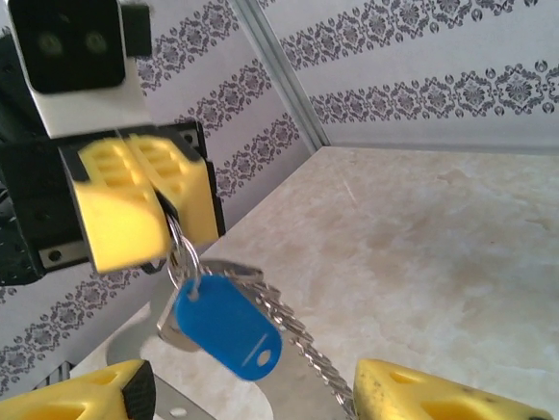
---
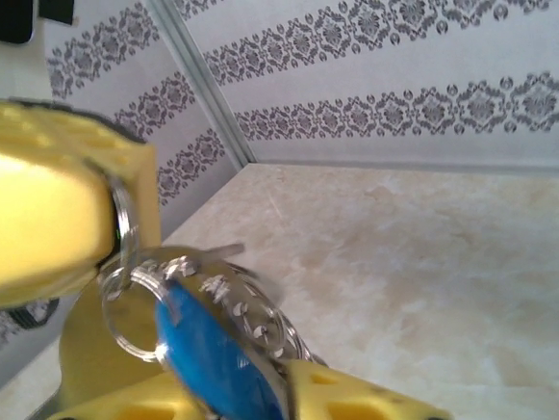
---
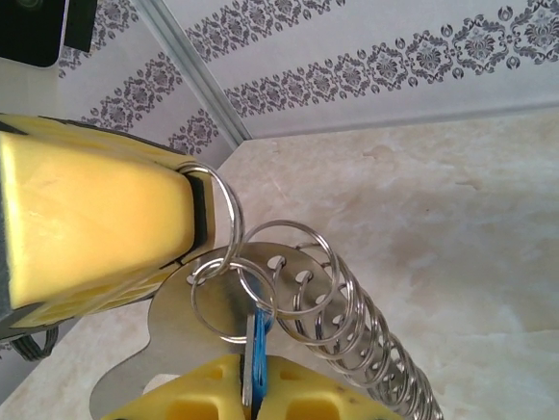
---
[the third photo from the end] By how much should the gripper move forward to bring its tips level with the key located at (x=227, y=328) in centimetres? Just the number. 3.7
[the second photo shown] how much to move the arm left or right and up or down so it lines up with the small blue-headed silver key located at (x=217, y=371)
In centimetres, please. left: 0.7; up: 2.0
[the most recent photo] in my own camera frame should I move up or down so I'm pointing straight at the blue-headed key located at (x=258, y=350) up
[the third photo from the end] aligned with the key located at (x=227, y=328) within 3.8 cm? Yes.
